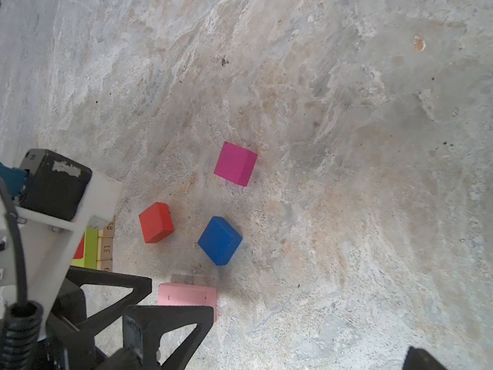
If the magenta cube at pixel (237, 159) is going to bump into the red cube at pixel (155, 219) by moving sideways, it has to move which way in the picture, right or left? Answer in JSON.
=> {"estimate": "left"}
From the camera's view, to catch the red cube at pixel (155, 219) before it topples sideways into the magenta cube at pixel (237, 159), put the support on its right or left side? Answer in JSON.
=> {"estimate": "right"}
